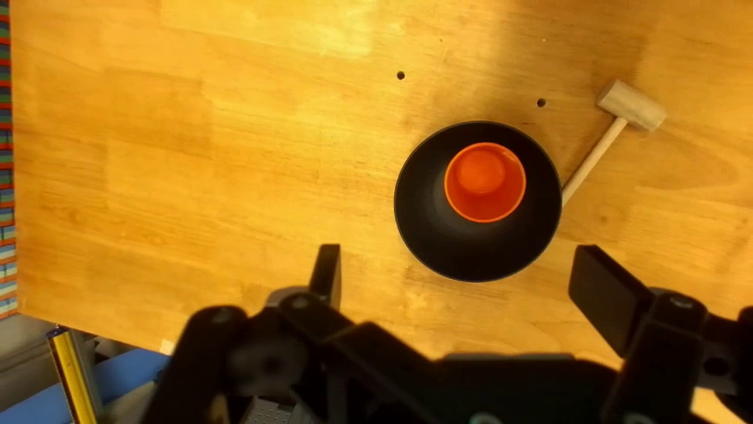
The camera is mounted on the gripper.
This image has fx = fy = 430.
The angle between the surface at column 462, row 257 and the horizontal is 66°.
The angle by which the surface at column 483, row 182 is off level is 2°.
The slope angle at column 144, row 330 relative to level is 0°.
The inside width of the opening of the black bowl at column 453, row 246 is 162 mm.
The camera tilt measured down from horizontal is 74°.
